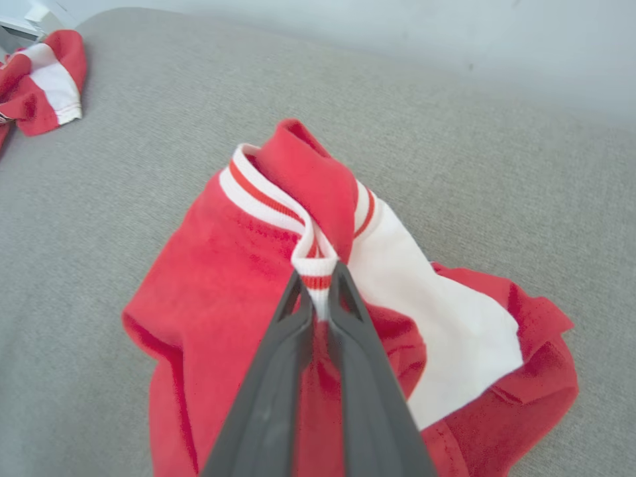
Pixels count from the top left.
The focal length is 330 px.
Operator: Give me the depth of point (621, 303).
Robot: The camera sees point (621, 303) at a depth of 18.9 centimeters.
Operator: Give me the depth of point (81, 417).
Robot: The camera sees point (81, 417) at a depth of 24.5 centimeters.
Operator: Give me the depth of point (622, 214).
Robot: The camera sees point (622, 214) at a depth of 21.6 centimeters.
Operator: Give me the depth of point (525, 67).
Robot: The camera sees point (525, 67) at a depth of 38.5 centimeters.
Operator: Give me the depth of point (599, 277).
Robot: The camera sees point (599, 277) at a depth of 19.8 centimeters.
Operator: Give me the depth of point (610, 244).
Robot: The camera sees point (610, 244) at a depth of 20.7 centimeters.
